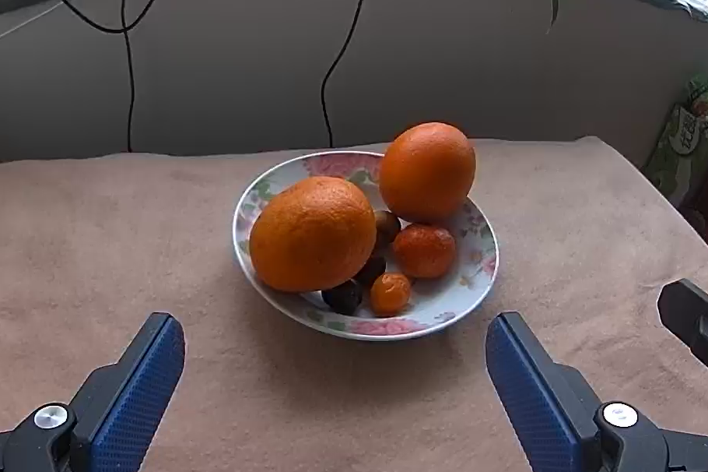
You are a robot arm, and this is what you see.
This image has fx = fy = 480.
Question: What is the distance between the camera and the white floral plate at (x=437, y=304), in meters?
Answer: Around 0.281 meters.

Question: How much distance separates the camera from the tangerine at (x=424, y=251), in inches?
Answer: Roughly 11.8 inches.

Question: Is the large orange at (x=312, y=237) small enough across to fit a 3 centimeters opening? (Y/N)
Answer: N.

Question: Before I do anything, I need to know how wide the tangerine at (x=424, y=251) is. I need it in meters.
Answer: Around 0.042 meters, I'd say.

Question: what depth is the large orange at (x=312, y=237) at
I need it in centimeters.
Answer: It's about 24.1 centimeters away.

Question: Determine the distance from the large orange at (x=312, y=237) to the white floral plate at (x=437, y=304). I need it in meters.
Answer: It comes to 0.096 meters.

